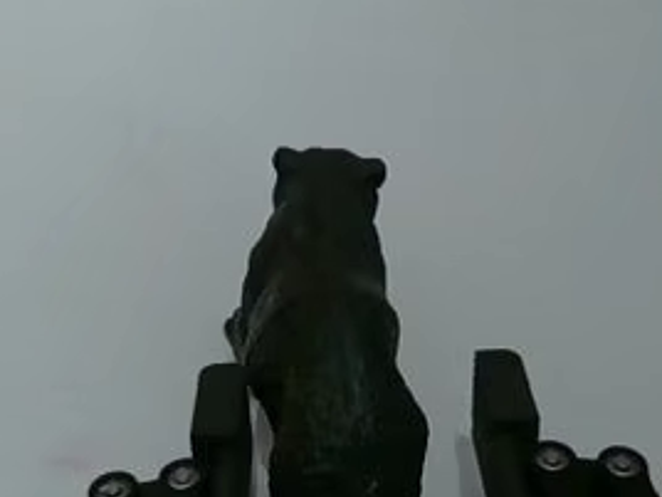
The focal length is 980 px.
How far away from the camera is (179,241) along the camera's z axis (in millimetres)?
224

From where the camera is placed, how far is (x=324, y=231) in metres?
0.170

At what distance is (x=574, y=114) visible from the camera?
27.7cm

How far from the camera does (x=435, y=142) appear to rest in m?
0.261

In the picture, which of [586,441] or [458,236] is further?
[458,236]

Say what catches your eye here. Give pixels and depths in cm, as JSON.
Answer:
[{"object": "black toy", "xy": [329, 312], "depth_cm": 16.1}]

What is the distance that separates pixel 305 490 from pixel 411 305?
83 millimetres

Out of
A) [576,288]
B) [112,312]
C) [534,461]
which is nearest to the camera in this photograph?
[534,461]

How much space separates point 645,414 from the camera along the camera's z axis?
0.720ft

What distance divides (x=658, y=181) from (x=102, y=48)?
0.155 metres

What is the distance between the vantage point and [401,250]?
0.236 m

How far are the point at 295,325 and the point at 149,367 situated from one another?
0.054 meters

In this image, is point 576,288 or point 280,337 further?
point 576,288

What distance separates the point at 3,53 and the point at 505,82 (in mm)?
139

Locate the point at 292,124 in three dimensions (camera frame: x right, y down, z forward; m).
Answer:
(-0.010, -0.033, 0.254)

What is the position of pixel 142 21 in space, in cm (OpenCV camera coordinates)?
(-5.2, -6.3, 26.6)

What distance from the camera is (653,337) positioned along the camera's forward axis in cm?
23.4

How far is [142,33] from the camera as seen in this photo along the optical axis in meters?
0.263
